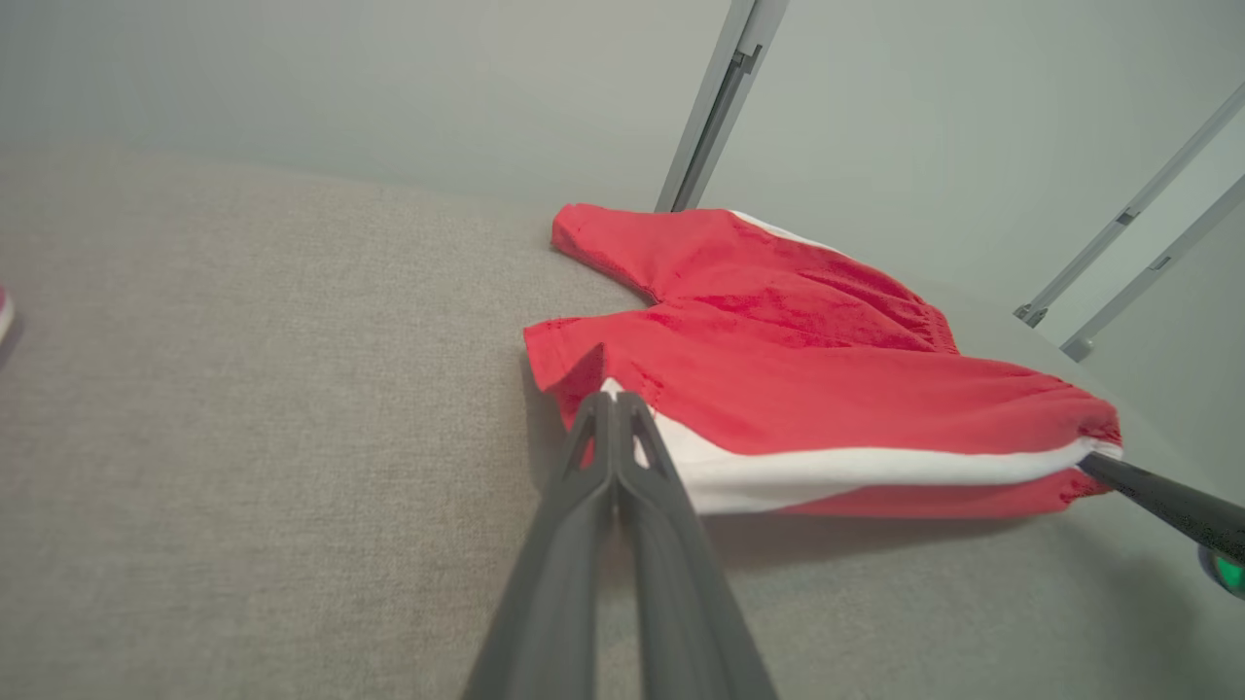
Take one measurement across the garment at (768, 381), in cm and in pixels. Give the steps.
Real size ≈ 27.0 cm
Edges: (598, 316), (1075, 500)
Apparent size = √((1075 - 598)² + (500 - 316)²) = 511 px
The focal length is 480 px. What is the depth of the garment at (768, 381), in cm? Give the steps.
Distance from the camera = focal length · real size / apparent size = 480 · 27.0 / 511 = 25.4 cm
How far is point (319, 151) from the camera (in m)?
0.545
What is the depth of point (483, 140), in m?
0.591
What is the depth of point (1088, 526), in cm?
28.2
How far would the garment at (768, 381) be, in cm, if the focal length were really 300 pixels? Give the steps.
Distance from the camera = focal length · real size / apparent size = 300 · 27.0 / 511 = 15.9 cm
